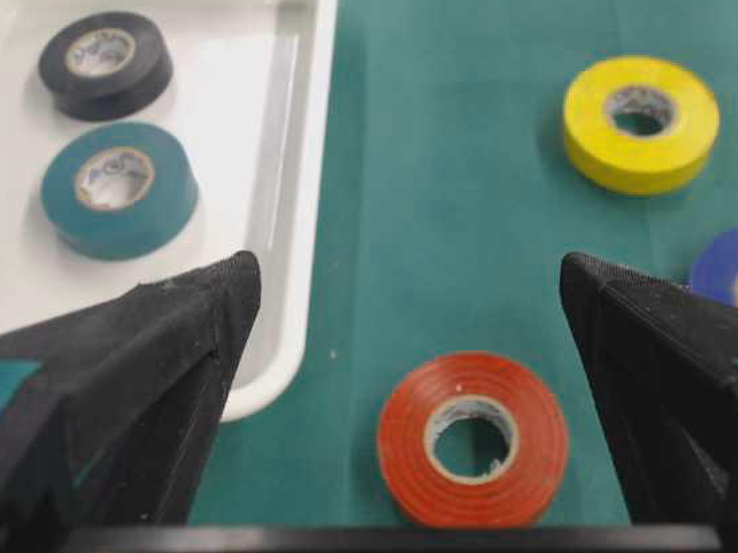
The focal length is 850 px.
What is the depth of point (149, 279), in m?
0.405
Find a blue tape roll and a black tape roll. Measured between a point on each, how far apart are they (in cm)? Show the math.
Blue tape roll: at (120, 192), depth ~ 42.8 cm
Black tape roll: at (105, 67), depth ~ 46.7 cm
Gap across the image ~ 7.4 cm
Depth gap = 46.7 - 42.8 = 3.9 cm
Total distance = sqrt(gap across the image**2 + depth gap**2) = sqrt(7.4**2 + 3.9**2) = 8.4 cm
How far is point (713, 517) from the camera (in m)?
0.121
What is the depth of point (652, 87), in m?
0.431
